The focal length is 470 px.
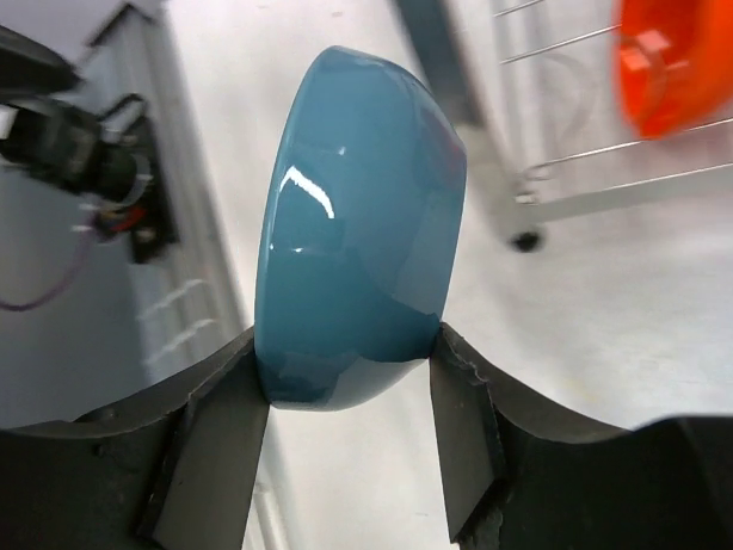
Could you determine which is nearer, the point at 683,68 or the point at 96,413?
the point at 96,413

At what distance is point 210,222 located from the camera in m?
0.493

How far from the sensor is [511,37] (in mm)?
375

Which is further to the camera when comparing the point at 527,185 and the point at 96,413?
the point at 527,185

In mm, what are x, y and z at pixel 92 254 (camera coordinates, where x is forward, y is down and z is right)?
(584, -25, -342)

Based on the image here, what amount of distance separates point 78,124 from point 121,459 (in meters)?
0.517

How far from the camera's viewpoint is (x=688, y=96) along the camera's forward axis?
208 mm

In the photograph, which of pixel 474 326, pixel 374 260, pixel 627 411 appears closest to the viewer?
pixel 374 260

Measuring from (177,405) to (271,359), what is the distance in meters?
0.031

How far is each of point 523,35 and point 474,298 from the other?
216 mm

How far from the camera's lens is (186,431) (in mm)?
78

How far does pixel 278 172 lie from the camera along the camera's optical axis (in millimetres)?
100

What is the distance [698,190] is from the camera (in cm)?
28.8

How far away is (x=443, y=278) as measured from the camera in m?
0.124

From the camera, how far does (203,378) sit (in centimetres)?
9.6

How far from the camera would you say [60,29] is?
686 mm

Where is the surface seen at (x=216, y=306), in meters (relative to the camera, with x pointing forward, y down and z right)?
(0.463, 0.031, -0.148)

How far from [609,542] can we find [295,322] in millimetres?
74

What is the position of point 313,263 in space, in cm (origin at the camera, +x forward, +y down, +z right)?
(10.2, -0.3, -1.2)

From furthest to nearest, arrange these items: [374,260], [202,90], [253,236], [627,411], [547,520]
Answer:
[202,90]
[253,236]
[627,411]
[374,260]
[547,520]

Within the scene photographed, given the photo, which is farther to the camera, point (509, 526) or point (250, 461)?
point (250, 461)

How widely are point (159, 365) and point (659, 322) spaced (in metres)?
0.445

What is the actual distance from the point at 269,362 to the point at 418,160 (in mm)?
60
